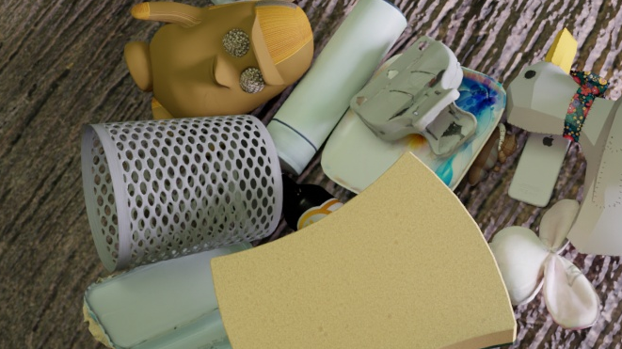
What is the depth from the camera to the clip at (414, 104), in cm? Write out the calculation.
Edge pixels: (373, 132), (455, 55)
Actual span across the view: about 12.5 cm
Span in pixels = sqrt((455 - 373)^2 + (132 - 55)^2) = 112 px
Focal length: about 860 px
Depth = focal length * actual span / span in pixels = 860 * 12.5 / 112 = 96.0 cm
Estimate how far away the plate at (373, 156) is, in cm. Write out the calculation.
Edge pixels: (320, 166), (506, 99)
Actual span across the view: about 22.4 cm
Span in pixels = sqrt((506 - 320)^2 + (166 - 99)^2) = 198 px
Depth = focal length * actual span / span in pixels = 860 * 22.4 / 198 = 97.3 cm
